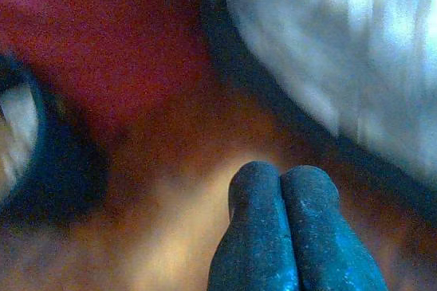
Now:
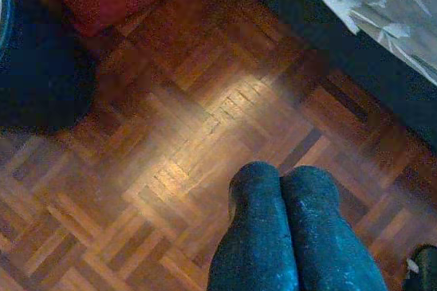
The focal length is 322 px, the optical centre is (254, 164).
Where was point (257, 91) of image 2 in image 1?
hidden
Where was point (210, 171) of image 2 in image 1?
hidden
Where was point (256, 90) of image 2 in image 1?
hidden
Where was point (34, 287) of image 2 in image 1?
out of view
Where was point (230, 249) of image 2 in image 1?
on the gripper
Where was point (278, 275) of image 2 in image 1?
on the gripper
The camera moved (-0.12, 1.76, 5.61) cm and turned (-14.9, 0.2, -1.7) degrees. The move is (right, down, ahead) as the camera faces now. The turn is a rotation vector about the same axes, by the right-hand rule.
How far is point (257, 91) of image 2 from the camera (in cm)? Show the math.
Same point in image 1: hidden, so can't triangulate
Depth by eye ≈ 67.5 cm
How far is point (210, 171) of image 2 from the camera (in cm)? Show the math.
Same point in image 1: hidden, so can't triangulate
Depth by eye ≈ 66.9 cm
